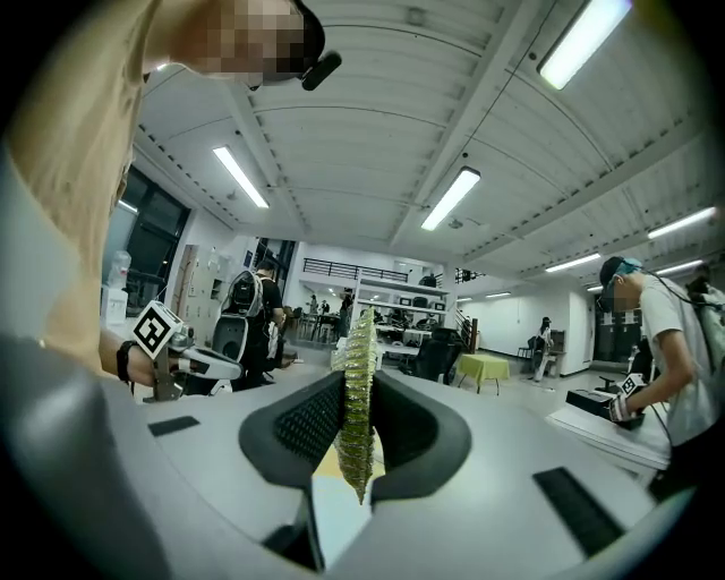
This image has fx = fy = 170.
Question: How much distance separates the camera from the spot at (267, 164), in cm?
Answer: Approximately 176.0 centimetres.

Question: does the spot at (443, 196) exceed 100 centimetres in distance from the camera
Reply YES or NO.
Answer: YES

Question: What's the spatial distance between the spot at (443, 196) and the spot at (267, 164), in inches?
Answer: About 86.7 inches apart.

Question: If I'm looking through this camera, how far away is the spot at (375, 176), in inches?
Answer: 79.1 inches or so.

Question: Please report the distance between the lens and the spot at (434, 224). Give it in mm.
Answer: I'd say 2230 millimetres.

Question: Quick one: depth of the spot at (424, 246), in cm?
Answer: Close to 381.8 centimetres.

